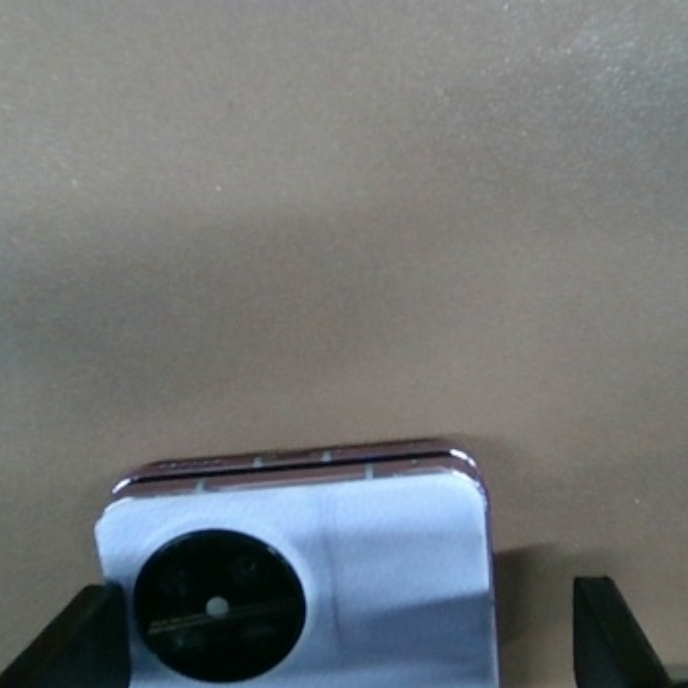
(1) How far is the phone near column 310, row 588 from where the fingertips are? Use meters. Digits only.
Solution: 0.028
